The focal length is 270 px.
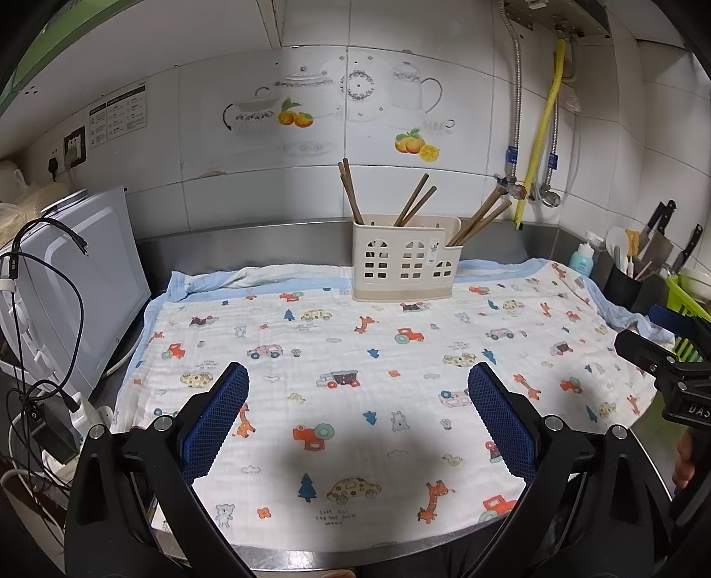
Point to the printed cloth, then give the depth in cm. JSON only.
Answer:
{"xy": [347, 356], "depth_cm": 37.3}

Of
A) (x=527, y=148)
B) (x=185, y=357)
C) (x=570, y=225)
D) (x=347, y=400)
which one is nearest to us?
(x=347, y=400)

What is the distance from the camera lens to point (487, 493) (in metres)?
0.196

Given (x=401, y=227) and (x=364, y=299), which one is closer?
(x=401, y=227)

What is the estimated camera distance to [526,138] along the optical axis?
51.1 centimetres

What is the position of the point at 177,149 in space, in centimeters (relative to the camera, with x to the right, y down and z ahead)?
(-35.3, -27.0, 39.8)

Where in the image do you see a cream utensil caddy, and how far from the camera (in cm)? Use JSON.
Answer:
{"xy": [405, 260], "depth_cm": 45.3}

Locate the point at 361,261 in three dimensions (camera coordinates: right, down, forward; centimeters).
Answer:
(0.5, -4.4, 45.3)

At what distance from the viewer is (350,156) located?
48.7 cm

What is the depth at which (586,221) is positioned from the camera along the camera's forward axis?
55.4cm

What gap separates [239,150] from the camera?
43.5 cm

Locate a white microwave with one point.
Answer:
[111,266]

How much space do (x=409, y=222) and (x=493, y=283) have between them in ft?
0.825

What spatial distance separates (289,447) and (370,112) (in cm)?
55.0

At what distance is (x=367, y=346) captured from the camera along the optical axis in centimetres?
39.2

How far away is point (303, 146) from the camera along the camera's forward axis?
1.511 feet

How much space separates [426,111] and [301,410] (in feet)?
1.857

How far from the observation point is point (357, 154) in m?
0.488

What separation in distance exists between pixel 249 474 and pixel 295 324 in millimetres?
250

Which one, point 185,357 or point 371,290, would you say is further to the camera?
point 371,290
